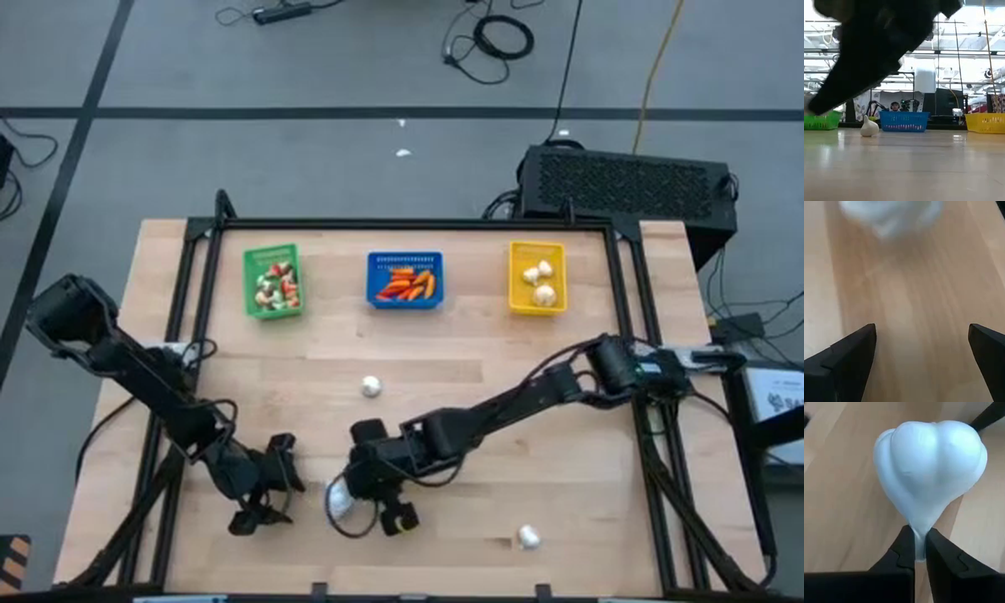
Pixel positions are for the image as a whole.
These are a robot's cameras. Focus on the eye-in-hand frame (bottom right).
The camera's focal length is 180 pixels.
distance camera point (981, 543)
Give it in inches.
Roughly 5.4 in.
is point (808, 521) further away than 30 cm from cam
no
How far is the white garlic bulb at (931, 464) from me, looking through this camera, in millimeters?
That's 93 mm.
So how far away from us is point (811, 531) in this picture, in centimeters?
About 14.5 cm from the camera.
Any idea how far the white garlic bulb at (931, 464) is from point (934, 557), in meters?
~0.046 m
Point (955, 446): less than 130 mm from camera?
yes
